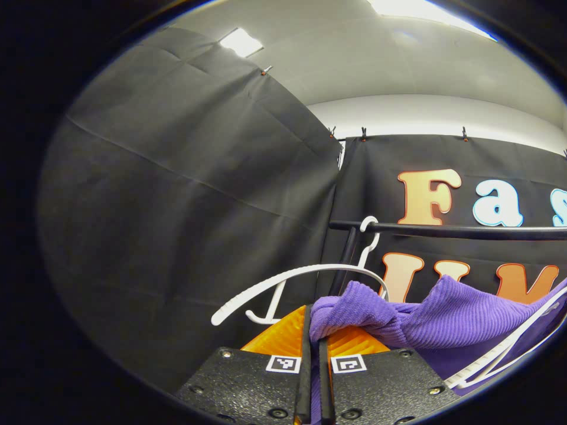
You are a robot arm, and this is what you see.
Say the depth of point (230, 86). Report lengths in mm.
About 497mm

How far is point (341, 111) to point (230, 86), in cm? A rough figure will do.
About 192cm

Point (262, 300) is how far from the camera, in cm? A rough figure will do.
About 58cm

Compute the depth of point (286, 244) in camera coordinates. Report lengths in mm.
About 652mm

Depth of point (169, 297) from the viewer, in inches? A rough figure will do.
About 15in

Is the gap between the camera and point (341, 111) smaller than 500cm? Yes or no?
Yes

